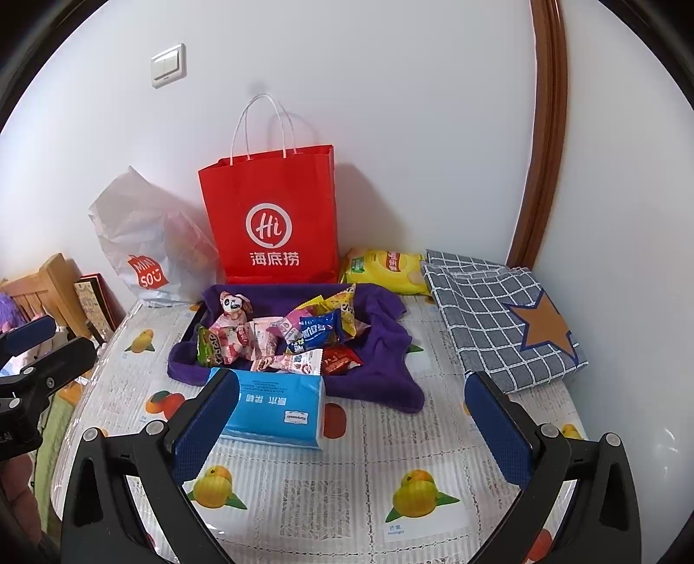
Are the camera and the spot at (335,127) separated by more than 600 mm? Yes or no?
no
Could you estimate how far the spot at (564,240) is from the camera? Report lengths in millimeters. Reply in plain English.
Looks like 430 mm.
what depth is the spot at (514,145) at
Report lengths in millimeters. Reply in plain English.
Roughly 443 mm from the viewpoint.
